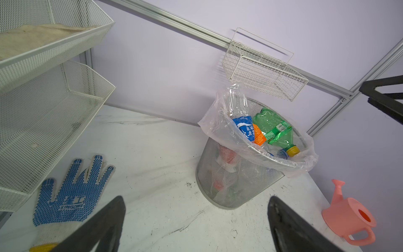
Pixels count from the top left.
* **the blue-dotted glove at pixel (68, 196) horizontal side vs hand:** left
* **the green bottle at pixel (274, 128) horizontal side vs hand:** right
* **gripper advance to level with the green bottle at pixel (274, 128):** 31.6 cm
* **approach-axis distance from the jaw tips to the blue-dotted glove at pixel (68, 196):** 18.8 cm
